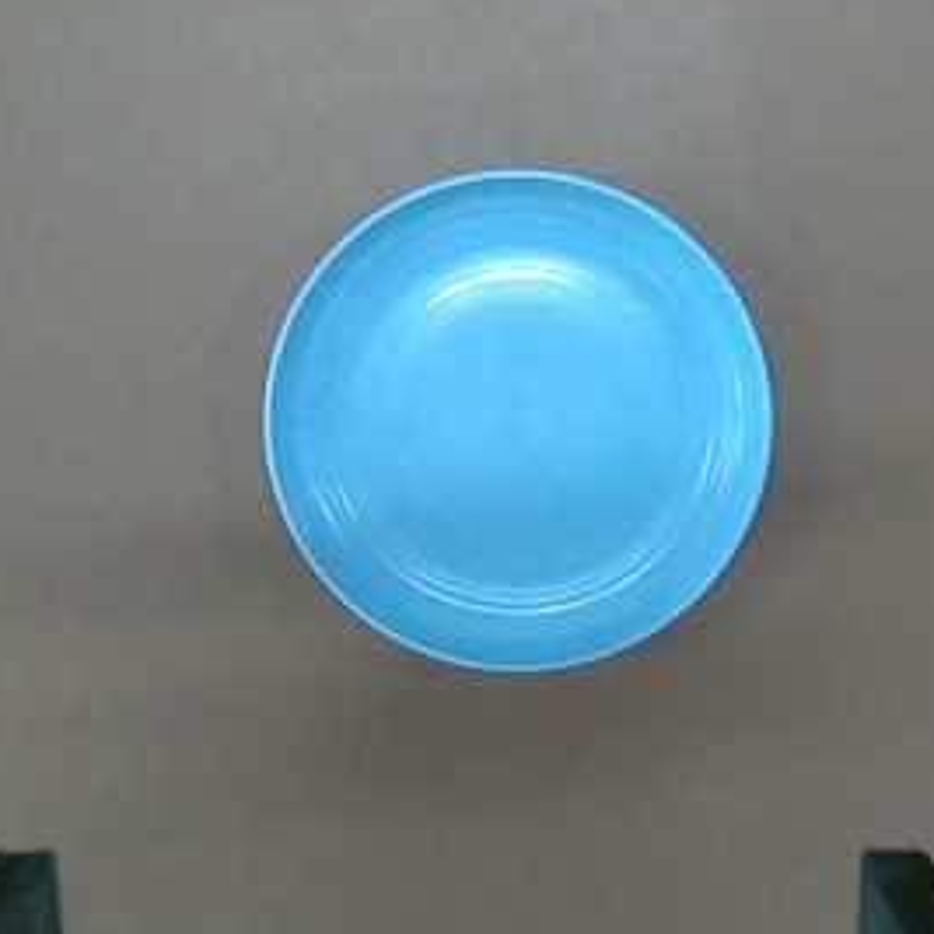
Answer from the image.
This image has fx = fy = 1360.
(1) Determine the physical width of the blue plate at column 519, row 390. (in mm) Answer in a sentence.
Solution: The breadth of the blue plate at column 519, row 390 is about 196 millimetres.
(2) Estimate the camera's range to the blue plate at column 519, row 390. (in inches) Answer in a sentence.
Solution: Along the camera's viewing axis, the blue plate at column 519, row 390 is 21.5 inches out.
